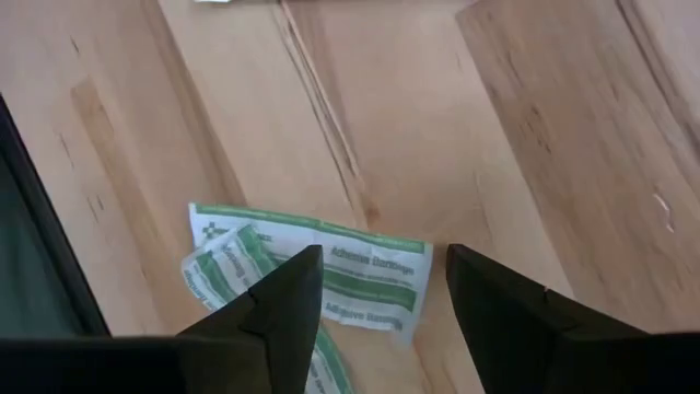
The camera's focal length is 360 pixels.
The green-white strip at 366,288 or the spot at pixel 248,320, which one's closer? The spot at pixel 248,320
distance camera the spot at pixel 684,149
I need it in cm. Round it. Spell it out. Nine centimetres
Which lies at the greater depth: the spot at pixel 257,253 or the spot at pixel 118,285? The spot at pixel 118,285
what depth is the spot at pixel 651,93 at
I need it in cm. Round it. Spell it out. Nine centimetres
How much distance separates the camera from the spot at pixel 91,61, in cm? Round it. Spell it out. Fourteen centimetres
